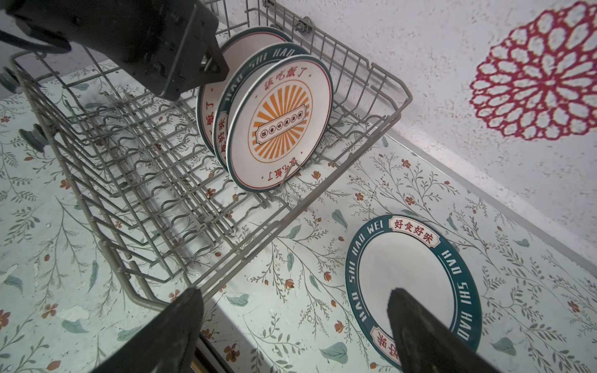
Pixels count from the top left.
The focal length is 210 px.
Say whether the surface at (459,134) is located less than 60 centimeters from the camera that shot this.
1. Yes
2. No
1
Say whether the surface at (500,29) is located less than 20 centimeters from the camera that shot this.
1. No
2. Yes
1
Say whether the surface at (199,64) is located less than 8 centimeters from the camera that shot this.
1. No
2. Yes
1
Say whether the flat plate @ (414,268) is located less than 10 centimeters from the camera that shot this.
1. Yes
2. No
2
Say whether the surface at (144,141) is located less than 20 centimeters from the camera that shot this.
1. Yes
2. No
2
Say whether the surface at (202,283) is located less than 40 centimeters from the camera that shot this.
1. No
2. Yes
2
